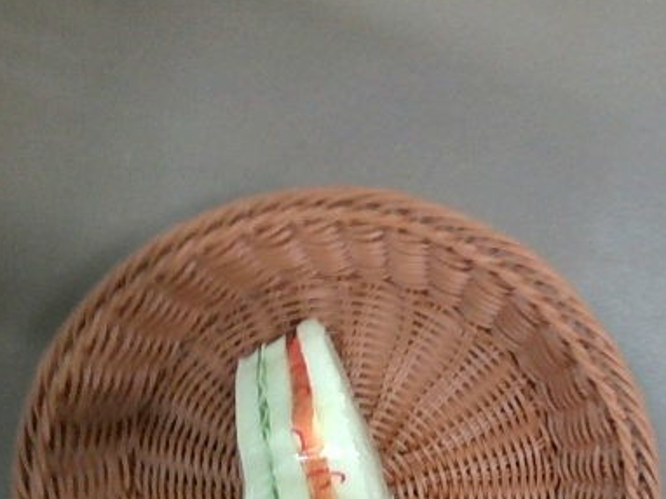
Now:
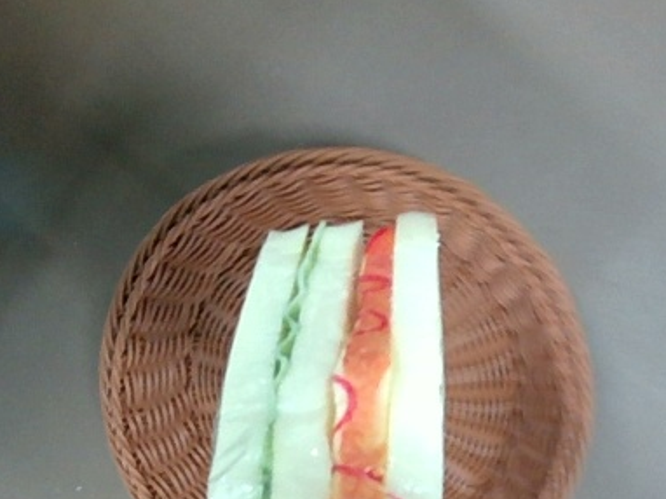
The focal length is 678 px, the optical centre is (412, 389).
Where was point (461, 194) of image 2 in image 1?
[386, 207]
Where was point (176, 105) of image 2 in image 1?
[28, 237]
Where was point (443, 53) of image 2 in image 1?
[311, 68]
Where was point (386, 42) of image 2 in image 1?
[242, 80]
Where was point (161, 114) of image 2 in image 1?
[13, 253]
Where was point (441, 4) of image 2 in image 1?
[289, 16]
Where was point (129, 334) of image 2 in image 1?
out of view
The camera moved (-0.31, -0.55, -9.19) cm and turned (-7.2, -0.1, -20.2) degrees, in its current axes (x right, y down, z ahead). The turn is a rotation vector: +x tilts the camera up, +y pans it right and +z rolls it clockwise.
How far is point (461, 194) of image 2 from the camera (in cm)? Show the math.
Match in image 1: (386, 207)
Lens distortion: small
Corrected for the turn = (386, 207) rotated by (7.2, 0.1, 20.2) degrees = (469, 116)
Parallax in y = 116 - 194 = -78 px
Pixels from centre = 116 - 389 = -273 px
Depth = (focal length × move down - pixels from centre × move ahead) / parallax = (678 × (-0.55) - (-273) × (-9.19)) / (-78) = (-372.9 - 2508.87) / (-78) = -2881.77 / (-78) = 36.9 cm
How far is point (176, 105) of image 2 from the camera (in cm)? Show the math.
Match in image 1: (28, 237)
Lens distortion: small
Corrected for the turn = (28, 237) rotated by (7.2, 0.1, 20.2) degrees = (106, 15)
Parallax in y = 15 - 105 = -90 px
Pixels from centre = 15 - 389 = -374 px
Depth = (focal length × move down - pixels from centre × move ahead) / parallax = (678 × (-0.55) - (-374) × (-9.19)) / (-90) = (-372.9 - 3437.06) / (-90) = -3809.96 / (-90) = 42.3 cm
